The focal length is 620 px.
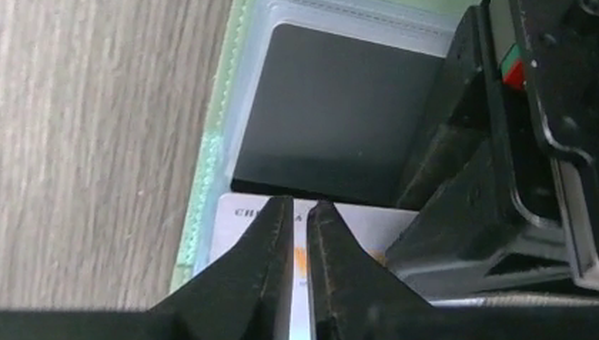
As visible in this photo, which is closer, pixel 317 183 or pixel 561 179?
pixel 561 179

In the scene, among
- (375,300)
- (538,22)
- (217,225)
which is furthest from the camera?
(217,225)

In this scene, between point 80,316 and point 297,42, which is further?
point 297,42

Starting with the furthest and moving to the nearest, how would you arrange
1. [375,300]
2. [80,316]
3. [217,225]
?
[217,225]
[375,300]
[80,316]

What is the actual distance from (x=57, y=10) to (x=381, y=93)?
87 mm

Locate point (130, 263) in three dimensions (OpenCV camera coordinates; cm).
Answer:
(-5.1, 2.8, 18.8)

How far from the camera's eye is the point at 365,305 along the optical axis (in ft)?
0.28

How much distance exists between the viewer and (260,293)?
8.9 centimetres

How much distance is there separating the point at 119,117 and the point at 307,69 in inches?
2.19

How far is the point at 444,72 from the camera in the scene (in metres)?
0.15

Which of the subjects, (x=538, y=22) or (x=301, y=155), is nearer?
(x=538, y=22)

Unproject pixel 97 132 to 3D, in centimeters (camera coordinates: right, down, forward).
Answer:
(-5.6, -1.1, 17.2)

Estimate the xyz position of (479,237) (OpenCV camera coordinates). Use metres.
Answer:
(0.034, 0.013, 0.116)

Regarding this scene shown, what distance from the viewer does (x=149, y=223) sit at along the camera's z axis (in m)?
0.18

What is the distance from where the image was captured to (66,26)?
0.16 m

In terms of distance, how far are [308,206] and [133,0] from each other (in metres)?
0.07

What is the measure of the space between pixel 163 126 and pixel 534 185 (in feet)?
0.35

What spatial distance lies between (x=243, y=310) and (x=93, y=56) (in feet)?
0.35

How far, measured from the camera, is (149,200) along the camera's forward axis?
0.18m

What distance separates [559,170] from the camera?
0.336 feet

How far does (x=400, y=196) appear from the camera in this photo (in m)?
0.17

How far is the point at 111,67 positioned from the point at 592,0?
0.12 m

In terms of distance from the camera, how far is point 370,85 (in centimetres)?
16.0
